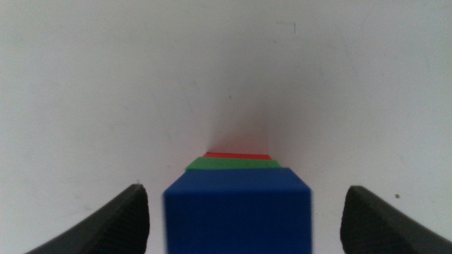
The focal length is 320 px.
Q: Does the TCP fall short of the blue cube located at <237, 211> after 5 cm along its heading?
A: No
